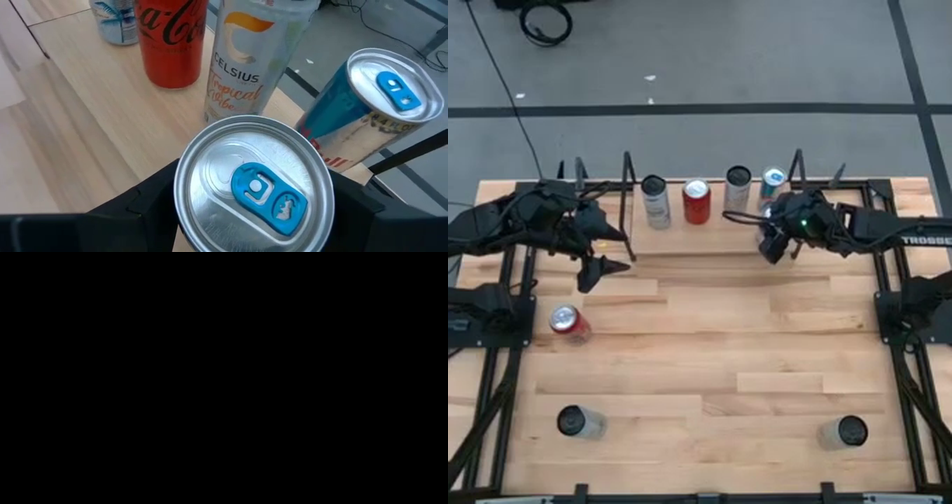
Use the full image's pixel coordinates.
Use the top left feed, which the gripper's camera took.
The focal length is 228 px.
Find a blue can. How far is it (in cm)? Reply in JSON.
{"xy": [378, 105], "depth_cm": 11.4}
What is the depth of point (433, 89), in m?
0.125
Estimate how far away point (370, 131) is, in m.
0.124
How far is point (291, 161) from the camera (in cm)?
8.1
